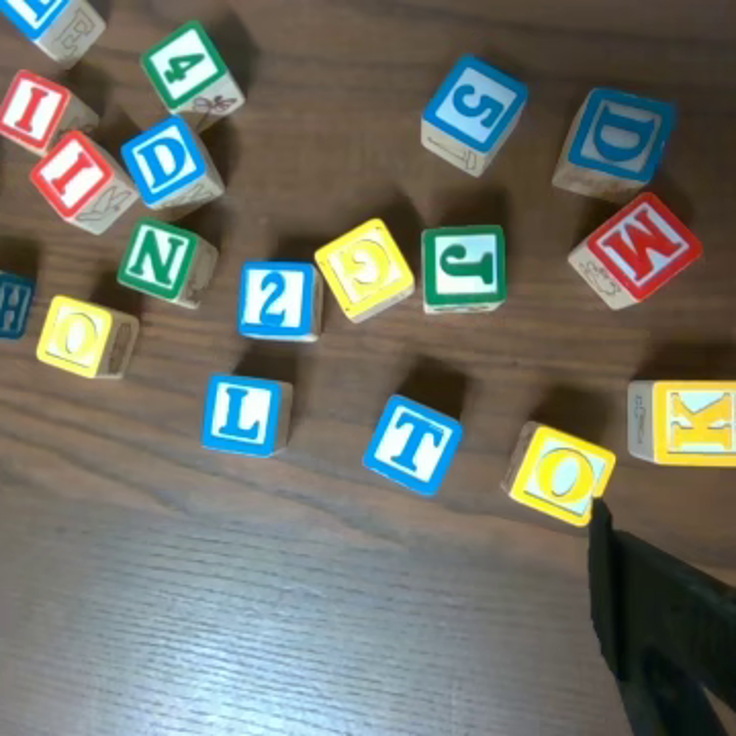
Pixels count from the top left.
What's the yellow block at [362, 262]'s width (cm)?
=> 3.0
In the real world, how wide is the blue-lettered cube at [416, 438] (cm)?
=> 3.0
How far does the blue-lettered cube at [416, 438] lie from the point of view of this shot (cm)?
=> 25.5
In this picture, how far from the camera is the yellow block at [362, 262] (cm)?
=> 26.2
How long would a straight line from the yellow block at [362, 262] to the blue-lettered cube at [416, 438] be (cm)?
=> 7.2
